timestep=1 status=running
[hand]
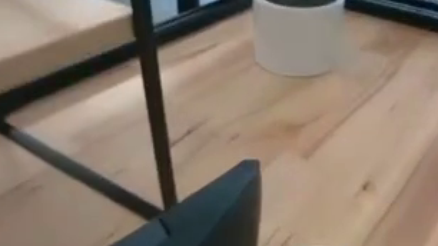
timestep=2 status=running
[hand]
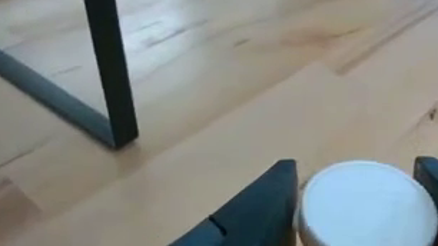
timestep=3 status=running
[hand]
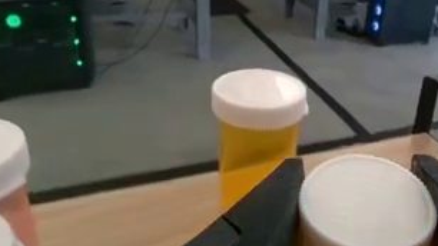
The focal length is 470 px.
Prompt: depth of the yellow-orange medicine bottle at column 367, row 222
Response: The yellow-orange medicine bottle at column 367, row 222 has a depth from the camera of 8.0 cm.

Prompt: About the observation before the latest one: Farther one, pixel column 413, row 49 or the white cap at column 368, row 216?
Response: Of the two, pixel column 413, row 49 and the white cap at column 368, row 216, the farther is pixel column 413, row 49.

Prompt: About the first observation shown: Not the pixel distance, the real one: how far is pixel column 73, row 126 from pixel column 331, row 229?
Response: The Euclidean distance from pixel column 73, row 126 to pixel column 331, row 229 measures 23.8 cm.

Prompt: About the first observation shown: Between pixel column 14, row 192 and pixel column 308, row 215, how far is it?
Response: Pixel column 14, row 192 lies at a distance from pixel column 308, row 215 of about 20.5 cm.

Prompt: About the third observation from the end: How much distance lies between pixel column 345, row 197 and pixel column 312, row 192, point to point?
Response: The distance separating pixel column 345, row 197 and pixel column 312, row 192 is roughly 2.4 cm.

